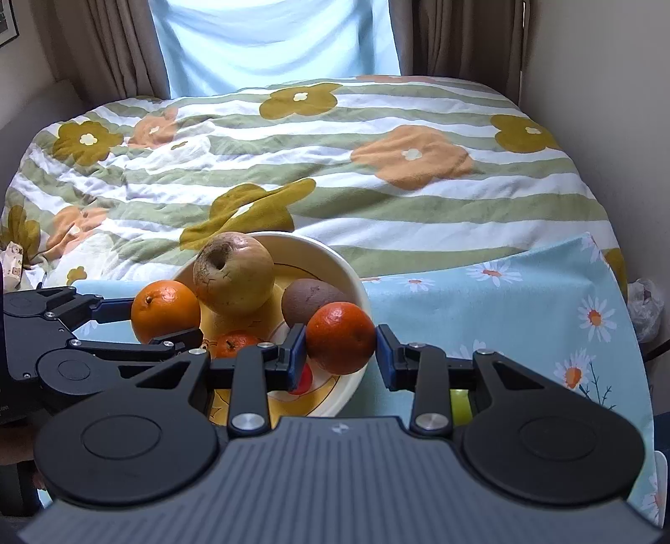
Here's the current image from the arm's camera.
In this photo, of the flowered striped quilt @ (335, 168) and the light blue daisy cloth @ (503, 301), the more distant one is the flowered striped quilt.
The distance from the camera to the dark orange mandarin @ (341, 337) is 5.0 inches.
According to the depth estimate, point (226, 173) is 29.4 inches from the camera.
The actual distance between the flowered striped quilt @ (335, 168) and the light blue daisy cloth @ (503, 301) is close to 20.8 inches.
